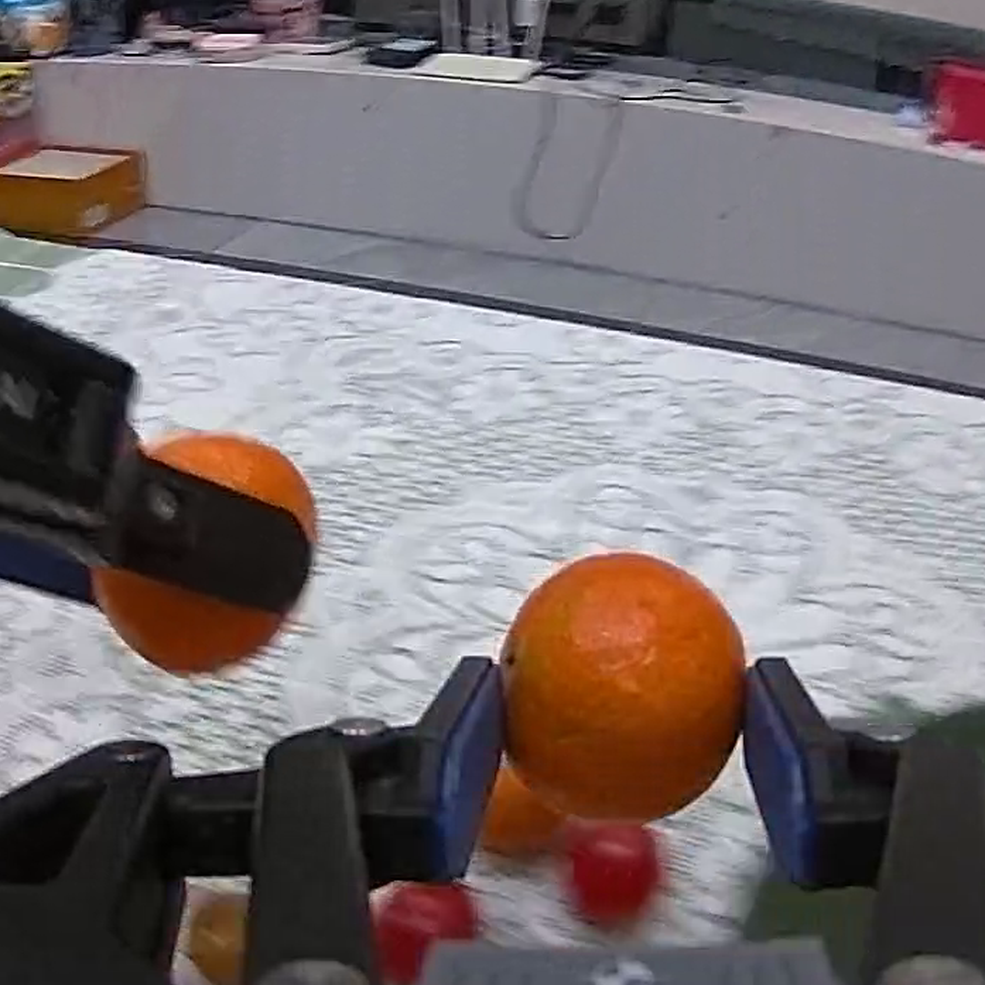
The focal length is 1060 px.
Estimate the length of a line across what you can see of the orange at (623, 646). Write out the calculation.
True size ≈ 3.8 cm
Edge pixels: (623, 553), (623, 820)
Size in pixels = 820 - 553 = 267 px
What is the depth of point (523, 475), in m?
0.48
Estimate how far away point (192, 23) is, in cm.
205.2
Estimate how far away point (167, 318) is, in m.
0.60
